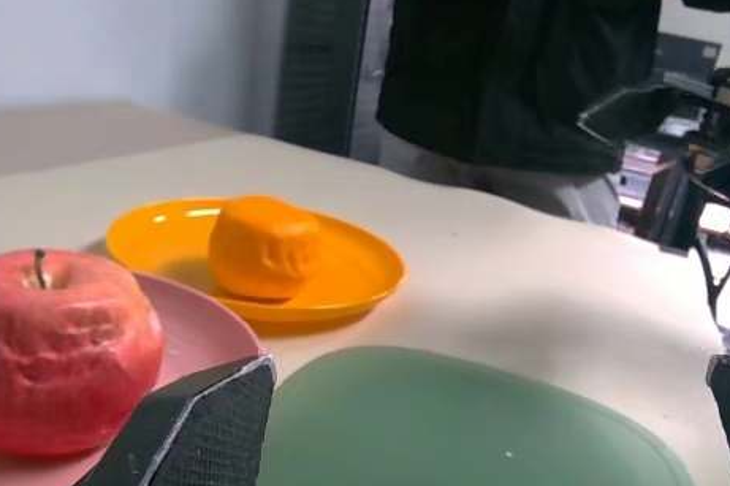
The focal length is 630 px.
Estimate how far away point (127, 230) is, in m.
0.411
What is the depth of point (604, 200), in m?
0.935
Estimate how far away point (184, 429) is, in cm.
7.0
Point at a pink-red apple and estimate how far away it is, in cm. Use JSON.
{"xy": [46, 337], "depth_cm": 20.4}
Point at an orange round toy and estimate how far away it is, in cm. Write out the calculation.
Location: (265, 241)
Edges: (211, 237), (318, 259)
Size in the image = √((318 - 211)² + (259 - 237)²) = 109 px
Physical size ≈ 6.4 cm
Distance from the camera = focal length · physical size / size in the image = 630 · 6.4 / 109 = 37.0 cm
